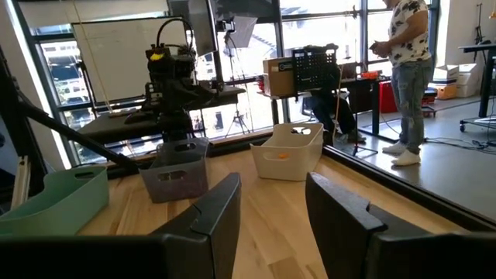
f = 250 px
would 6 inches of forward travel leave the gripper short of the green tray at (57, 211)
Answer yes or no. yes
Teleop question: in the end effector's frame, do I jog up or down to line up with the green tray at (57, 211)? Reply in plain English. To aim directly at the green tray at (57, 211), the end effector must shift, in its own frame, down.
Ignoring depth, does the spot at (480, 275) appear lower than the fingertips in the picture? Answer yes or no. Yes.
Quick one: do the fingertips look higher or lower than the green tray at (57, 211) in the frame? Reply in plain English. In the frame, the fingertips appear higher than the green tray at (57, 211).
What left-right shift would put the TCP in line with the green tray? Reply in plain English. With respect to the gripper tips, the lateral displacement of the green tray is 12.8 inches to the left.
